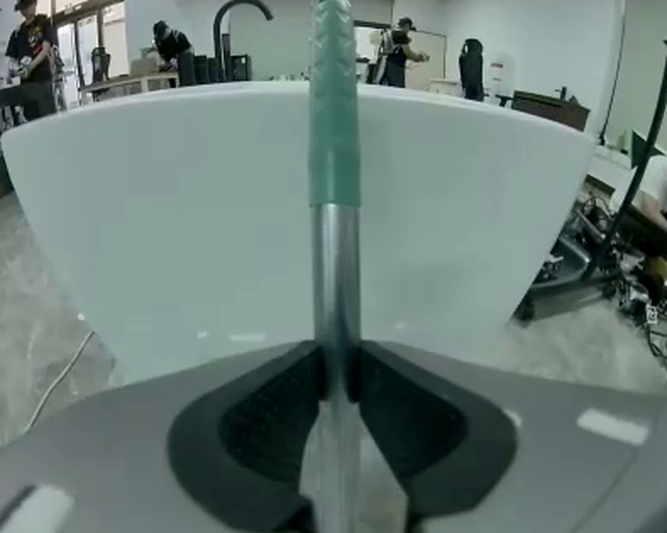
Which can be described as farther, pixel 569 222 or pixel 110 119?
pixel 569 222

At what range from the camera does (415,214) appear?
0.729ft

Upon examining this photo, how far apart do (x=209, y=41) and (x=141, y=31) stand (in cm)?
156.1

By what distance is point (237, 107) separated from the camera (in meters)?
0.15

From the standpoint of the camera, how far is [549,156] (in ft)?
0.66

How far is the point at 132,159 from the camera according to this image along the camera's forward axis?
0.16 meters

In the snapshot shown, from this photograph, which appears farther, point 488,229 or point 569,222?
point 569,222

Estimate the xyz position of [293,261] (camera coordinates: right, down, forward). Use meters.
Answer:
(-0.037, -0.004, 0.239)

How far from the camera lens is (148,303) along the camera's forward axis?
0.838 ft

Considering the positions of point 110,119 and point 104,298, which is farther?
point 104,298

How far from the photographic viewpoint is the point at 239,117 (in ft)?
0.51

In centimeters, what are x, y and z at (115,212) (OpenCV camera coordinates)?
(-19.6, -4.2, 18.7)

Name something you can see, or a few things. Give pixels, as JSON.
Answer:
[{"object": "green grip", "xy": [334, 110]}, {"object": "metal shaft", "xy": [334, 283]}]

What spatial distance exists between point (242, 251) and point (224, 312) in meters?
0.09

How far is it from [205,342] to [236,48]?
17.951 ft

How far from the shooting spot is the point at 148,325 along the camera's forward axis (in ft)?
0.91

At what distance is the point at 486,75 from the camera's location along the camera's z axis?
9.102 ft

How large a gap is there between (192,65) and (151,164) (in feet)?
1.74
